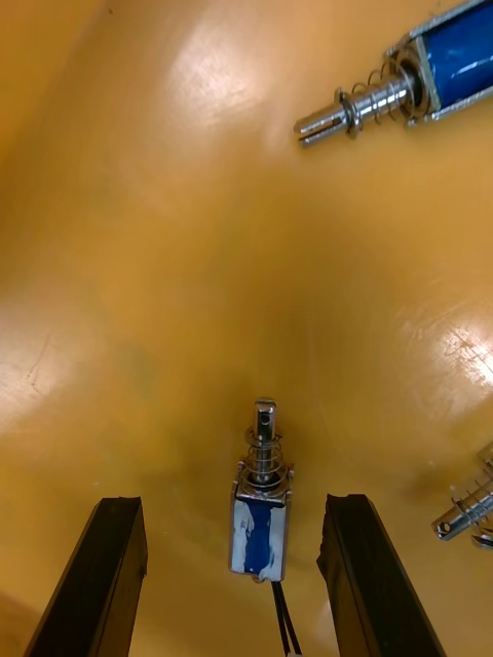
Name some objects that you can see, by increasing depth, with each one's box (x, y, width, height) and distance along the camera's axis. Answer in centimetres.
- blue metal solenoid: [295, 0, 198, 146]; 6.9 cm
- blue metal solenoid: [229, 399, 65, 183]; 10.1 cm

